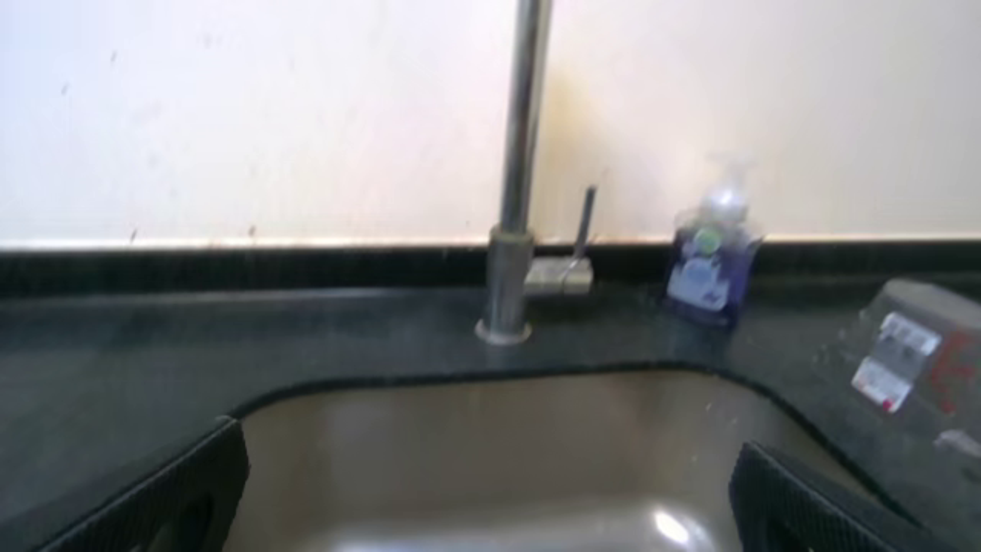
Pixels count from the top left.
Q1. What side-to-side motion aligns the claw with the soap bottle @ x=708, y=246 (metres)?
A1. It comes to 0.191 metres right.

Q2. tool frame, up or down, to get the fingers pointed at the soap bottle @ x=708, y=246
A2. Move the gripper down.

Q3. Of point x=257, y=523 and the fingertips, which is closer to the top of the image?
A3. The fingertips are nearer the top of the image than point x=257, y=523.

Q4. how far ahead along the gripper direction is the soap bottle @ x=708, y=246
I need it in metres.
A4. About 0.344 metres.

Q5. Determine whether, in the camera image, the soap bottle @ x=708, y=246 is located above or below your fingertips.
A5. The soap bottle @ x=708, y=246 appears above the fingertips in the camera image.

